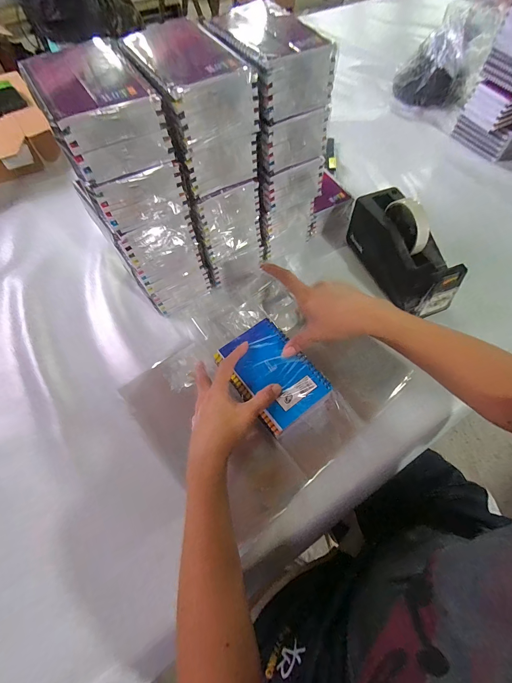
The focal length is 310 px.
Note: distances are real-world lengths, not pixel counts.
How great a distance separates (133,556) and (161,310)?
314 millimetres

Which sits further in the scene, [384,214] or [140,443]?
[384,214]

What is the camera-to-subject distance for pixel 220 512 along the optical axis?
296 mm

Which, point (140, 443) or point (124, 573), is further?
point (140, 443)

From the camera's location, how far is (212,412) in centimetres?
33.2

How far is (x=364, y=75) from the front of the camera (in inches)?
33.15

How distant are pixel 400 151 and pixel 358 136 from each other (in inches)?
4.08

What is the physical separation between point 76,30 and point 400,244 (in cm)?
190.8

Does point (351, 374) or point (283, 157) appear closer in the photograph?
point (283, 157)

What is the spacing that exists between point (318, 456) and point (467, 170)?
0.669 metres

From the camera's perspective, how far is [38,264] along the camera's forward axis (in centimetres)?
56.9

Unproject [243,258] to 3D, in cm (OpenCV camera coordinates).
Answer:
(-1.9, -13.3, 50.5)

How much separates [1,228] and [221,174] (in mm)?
488

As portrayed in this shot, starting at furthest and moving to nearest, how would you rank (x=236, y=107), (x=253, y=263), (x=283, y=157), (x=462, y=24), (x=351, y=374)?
1. (x=462, y=24)
2. (x=253, y=263)
3. (x=351, y=374)
4. (x=283, y=157)
5. (x=236, y=107)

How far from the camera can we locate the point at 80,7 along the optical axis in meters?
1.391

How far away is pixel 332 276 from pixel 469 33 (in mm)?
671

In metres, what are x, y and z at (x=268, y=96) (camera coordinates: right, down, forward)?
(0.014, -0.256, 0.325)

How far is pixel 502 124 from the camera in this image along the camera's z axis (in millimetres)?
601

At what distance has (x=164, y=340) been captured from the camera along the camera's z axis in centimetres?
48.0

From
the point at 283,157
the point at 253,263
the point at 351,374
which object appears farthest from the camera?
the point at 253,263

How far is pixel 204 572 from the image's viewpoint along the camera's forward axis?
27.3 centimetres

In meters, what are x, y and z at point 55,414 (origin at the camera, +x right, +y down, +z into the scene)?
(-0.265, 0.096, 0.431)

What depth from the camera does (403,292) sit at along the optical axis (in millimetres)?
460
